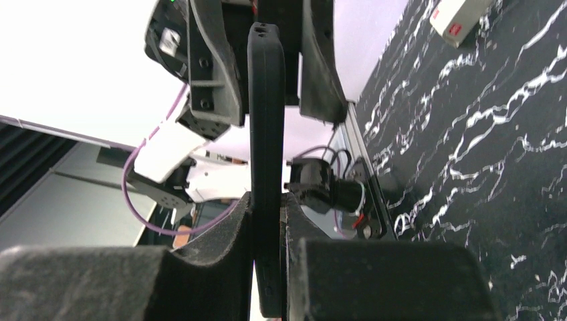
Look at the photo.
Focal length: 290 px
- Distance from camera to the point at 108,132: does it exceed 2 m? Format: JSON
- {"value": false}
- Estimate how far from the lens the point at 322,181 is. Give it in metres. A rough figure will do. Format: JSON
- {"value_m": 0.49}
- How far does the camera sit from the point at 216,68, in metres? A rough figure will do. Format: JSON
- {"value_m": 0.20}
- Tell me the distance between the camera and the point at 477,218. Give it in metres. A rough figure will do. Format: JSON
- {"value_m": 0.29}
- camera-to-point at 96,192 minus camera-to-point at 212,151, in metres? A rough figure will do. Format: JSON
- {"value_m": 2.08}
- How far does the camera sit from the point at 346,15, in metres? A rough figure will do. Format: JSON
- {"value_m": 0.62}
